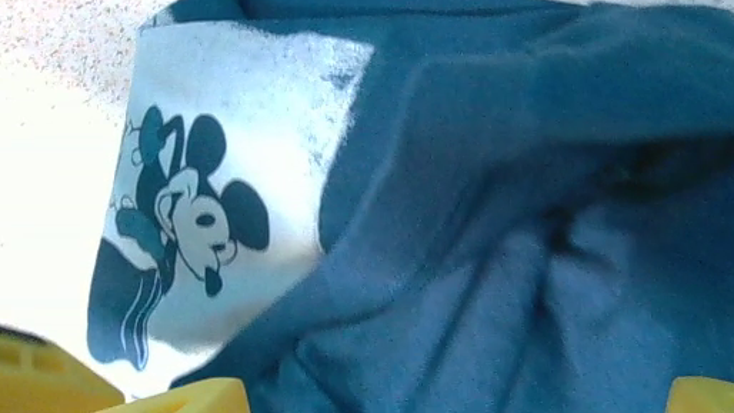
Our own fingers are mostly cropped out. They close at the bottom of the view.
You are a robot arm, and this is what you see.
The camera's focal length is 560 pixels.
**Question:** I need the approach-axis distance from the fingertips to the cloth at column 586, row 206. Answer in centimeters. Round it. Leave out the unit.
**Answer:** 7

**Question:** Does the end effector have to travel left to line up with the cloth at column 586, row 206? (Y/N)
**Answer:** N

